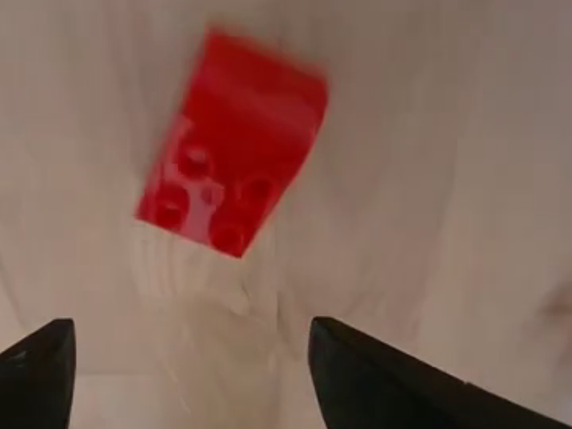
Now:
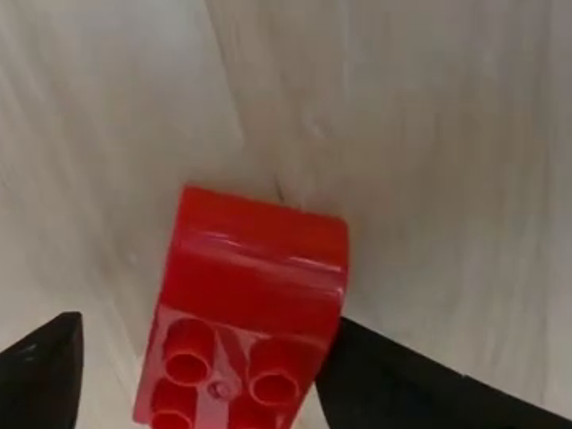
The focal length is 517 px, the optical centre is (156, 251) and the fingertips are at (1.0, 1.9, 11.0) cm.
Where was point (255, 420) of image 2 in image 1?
[233, 219]
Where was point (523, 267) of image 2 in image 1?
[451, 147]
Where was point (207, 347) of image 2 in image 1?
[208, 156]
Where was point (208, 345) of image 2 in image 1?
[209, 156]
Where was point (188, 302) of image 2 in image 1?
[199, 119]
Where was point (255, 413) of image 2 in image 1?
[232, 220]
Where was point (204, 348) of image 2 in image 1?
[206, 156]
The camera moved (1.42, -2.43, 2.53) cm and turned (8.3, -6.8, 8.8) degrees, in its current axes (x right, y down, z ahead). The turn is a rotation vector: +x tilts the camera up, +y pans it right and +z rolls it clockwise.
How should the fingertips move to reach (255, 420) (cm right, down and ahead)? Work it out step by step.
Same point in image 1: (233, 219)
Lens distortion: small
With the camera's turn undone = (233, 219) rotated by (-8.3, 6.8, -8.8) degrees = (297, 277)
Disparity in y = 277 - 420 = -143 px
Pixels from centre = 277 - 251 = 26 px
Depth = (focal length * move down - pixels from centre * move ahead) / disparity = (517 * (-2.43) - 26 * 2.53) / (-143) = (-1256.31 - 65.78) / (-143) = -1322.09 / (-143) = 9.2 cm
Right of the camera = (x - centre x) * depth / focal length = (255 - 156) * 9.2 / 517 = 1.8 cm
Down from the camera = (y - centre y) * depth / focal length = (420 - 251) * 9.2 / 517 = 3.0 cm
From the fingertips = (right, down, depth) - fingertips = (1.8, 3.0, 9.2) - (1.0, 1.9, 11.0) = (0.8, 1.1, -1.8) cm
Is that point where the fingertips would close? yes
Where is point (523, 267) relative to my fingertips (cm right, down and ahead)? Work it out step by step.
Same point in image 1: (451, 147)
Lens distortion: small
With the camera's turn undone = (451, 147) rotated by (-8.3, 6.8, -8.8) degrees = (514, 167)
Disparity in y = 167 - 267 = -100 px
Pixels from centre = 167 - 251 = -84 px
Depth = (focal length * move down - pixels from centre * move ahead) / disparity = (517 * (-2.43) - (-84) * 2.53) / (-100) = (-1256.31 - (-212.52)) / (-100) = -1043.79 / (-100) = 10.4 cm
Right of the camera = (x - centre x) * depth / focal length = (523 - 156) * 10.4 / 517 = 7.4 cm
Down from the camera = (y - centre y) * depth / focal length = (267 - 251) * 10.4 / 517 = 0.3 cm
From the fingertips = (right, down, depth) - fingertips = (7.4, 0.3, 10.4) - (1.0, 1.9, 11.0) = (6.4, -1.6, -0.6) cm
Is that point where the fingertips would close? no
